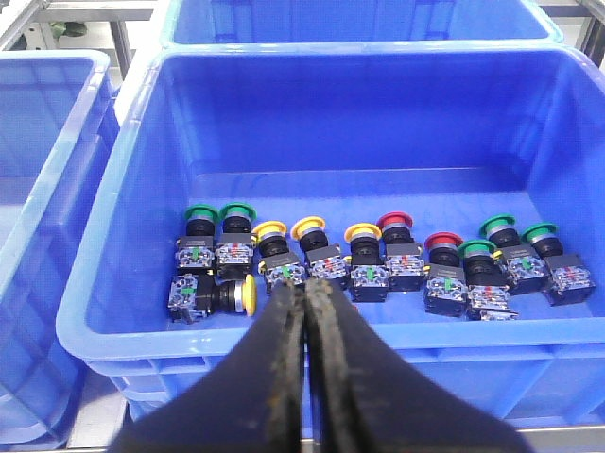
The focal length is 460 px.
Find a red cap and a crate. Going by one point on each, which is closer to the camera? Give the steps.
Red cap: at (393, 217), depth: about 48.4 cm
Crate: at (194, 21), depth: about 58.6 cm
Comparison: 48.4 < 58.6
Closer: red cap
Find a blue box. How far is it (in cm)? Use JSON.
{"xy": [455, 136], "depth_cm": 54.1}
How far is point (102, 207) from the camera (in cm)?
31.2
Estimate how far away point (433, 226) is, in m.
0.514
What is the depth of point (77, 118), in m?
0.382
